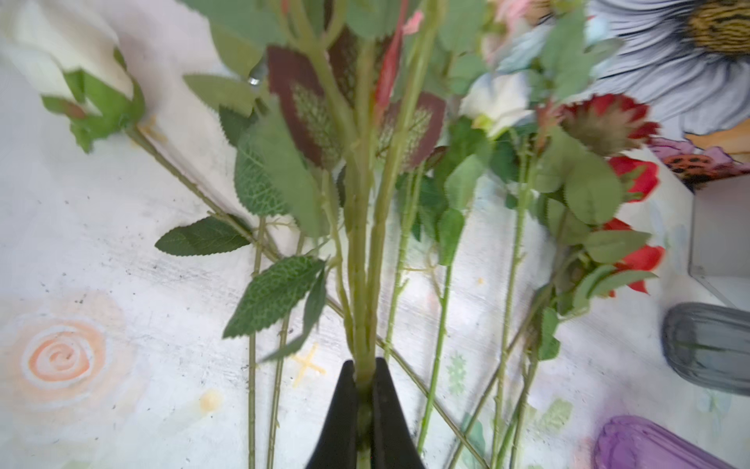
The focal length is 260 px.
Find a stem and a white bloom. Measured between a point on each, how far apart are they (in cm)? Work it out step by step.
Stem: pixel (449, 271), depth ≈ 23.7 cm
White bloom: pixel (496, 101), depth ≈ 22.5 cm
Difference in the image plane ≈ 14.2 cm
Depth difference = 23.7 - 22.5 = 1.2 cm
Straight-line distance = √(difference in the image plane² + depth difference²) = √(14.2² + 1.2²) = 14.3 cm
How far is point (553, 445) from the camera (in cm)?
27.6
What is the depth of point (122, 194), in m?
0.167
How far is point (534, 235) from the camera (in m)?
0.297
